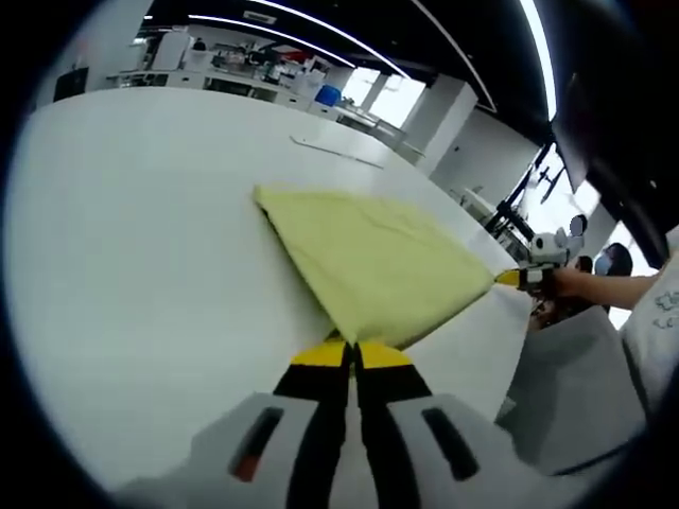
the spot at x=212, y=357 compared to the spot at x=475, y=176, nearer: the spot at x=212, y=357
Euclidean the spot at x=302, y=153–the spot at x=367, y=91: 700 centimetres
lens-to-spot at x=494, y=241 distance: 75 centimetres
point-to-point distance the spot at x=245, y=391–the spot at x=331, y=122: 115 centimetres
measured distance the spot at x=212, y=357 to the spot at x=475, y=176: 547 centimetres
